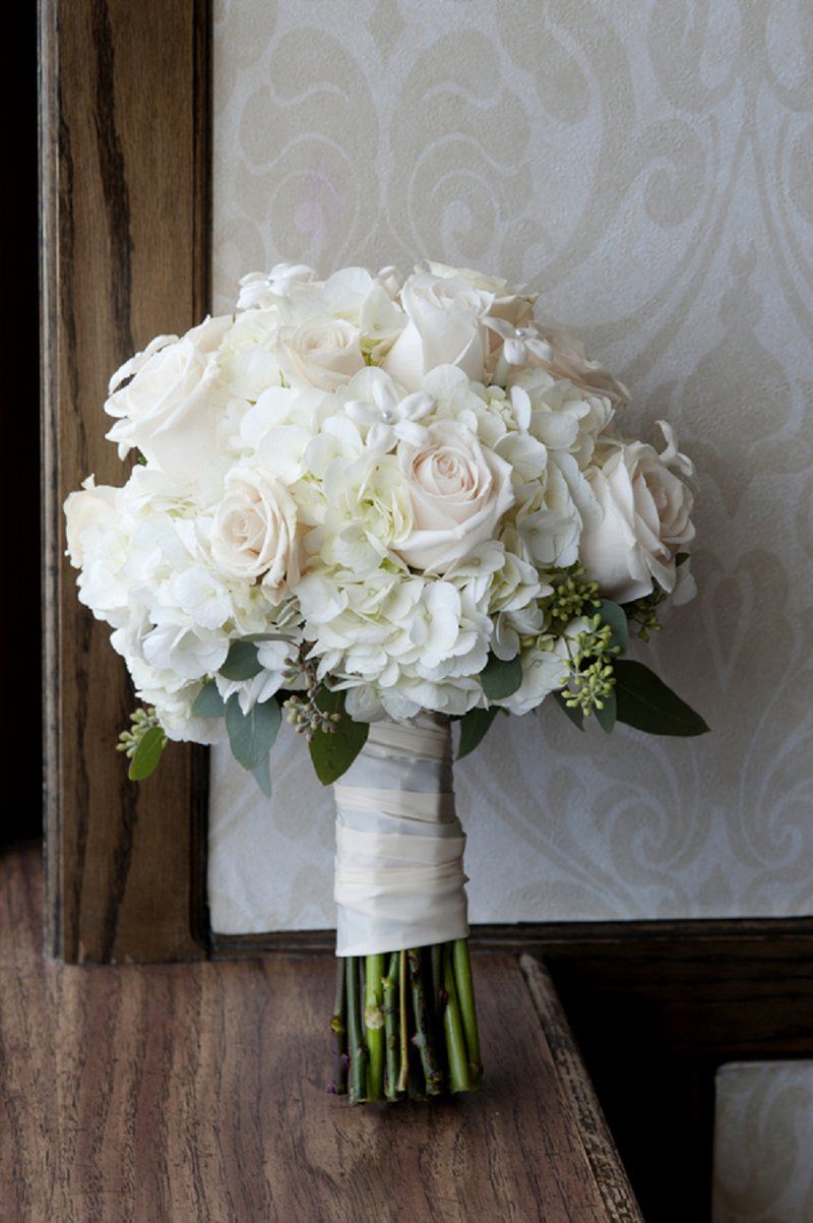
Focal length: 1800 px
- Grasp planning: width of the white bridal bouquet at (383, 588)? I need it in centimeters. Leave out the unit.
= 24.7
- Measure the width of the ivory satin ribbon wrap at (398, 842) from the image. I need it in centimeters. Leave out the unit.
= 5.7
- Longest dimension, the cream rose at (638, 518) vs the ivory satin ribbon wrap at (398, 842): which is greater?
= ivory satin ribbon wrap
